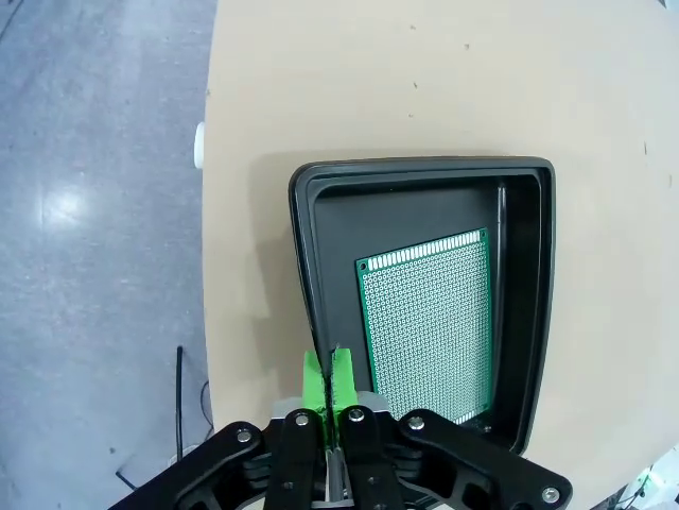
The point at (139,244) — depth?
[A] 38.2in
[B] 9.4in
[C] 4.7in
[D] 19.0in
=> [A]
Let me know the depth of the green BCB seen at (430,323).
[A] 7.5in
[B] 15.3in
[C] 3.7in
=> [A]
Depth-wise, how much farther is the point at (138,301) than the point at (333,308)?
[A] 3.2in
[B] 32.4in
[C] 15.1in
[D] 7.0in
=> [B]
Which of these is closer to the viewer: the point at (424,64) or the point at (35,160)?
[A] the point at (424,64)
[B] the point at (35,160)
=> [A]
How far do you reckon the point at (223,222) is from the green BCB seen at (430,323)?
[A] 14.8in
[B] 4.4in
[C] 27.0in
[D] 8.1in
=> [B]
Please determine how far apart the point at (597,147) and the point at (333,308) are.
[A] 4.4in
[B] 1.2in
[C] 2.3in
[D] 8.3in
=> [D]
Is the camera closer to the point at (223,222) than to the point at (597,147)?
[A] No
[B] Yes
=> [B]
